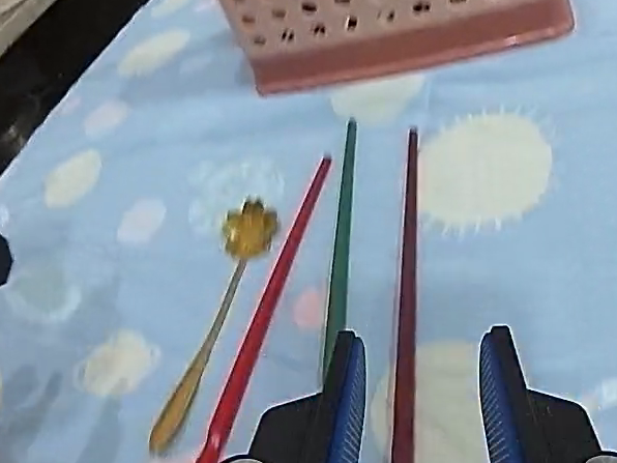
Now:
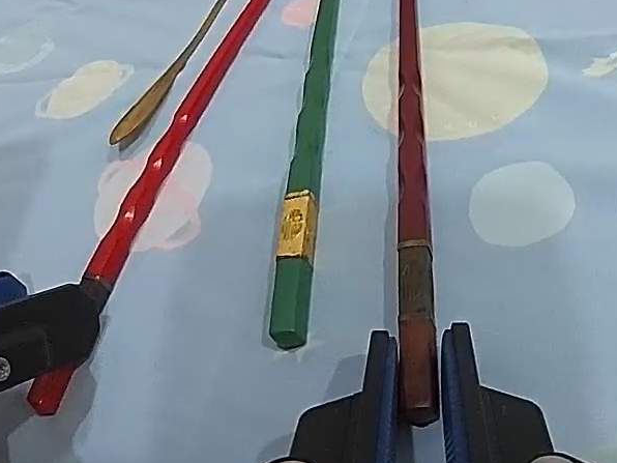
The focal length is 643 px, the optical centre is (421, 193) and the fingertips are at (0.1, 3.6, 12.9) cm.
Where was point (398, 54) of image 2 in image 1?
[401, 380]
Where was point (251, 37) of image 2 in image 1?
[267, 339]
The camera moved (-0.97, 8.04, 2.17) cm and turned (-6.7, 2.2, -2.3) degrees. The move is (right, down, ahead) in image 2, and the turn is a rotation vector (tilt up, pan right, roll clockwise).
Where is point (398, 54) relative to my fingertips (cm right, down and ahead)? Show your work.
Match in image 1: (401, 380)
Lens distortion: small
Without the rotation = (401, 380) rotated by (6.7, -2.2, 2.3) degrees = (371, 300)
Shift in y = 300 − 54 = 246 px
Pixels from centre = 300 − 193 = 107 px
Depth = (focal length × move down − pixels from centre × move ahead) ÷ shift = (643 × 8.04 − 107 × 2.17) ÷ 246 = (5169.72 − 232.19) ÷ 246 = 4937.53 ÷ 246 = 20.1 cm
Right of the camera = (x − centre x) × depth ÷ focal length = (398 − 421) × 20.1 ÷ 643 = -0.7 cm
Down from the camera = (y − centre y) × depth ÷ focal length = (54 − 193) × 20.1 ÷ 643 = -4.3 cm
From the fingertips = (right, down, depth) − fingertips = (-0.7, -4.3, 20.1) − (0.1, 3.6, 12.9) = (-0.8, -7.9, 7.2) cm
If I closed now, would that point be between the fingertips? no
